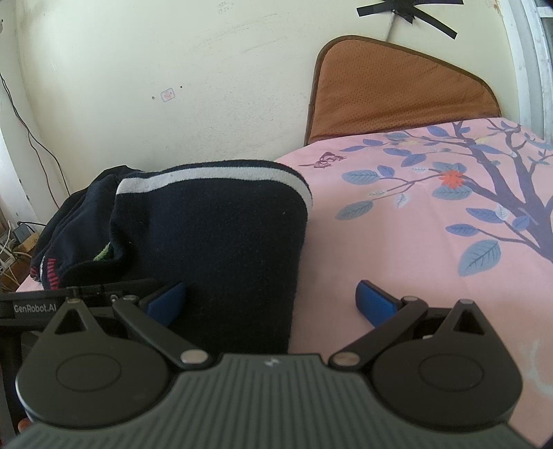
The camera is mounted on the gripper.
Figure out whether the brown cushion seen at x=391, y=90 or pixel x=467, y=284 is nearer the camera.
Pixel x=467, y=284
What's the distance from my viewpoint to pixel x=88, y=206? Round it. Spell it out.
Thirty-five centimetres
What distance is pixel x=252, y=50 from the camera at? Round it. Spell it out.
Forty centimetres
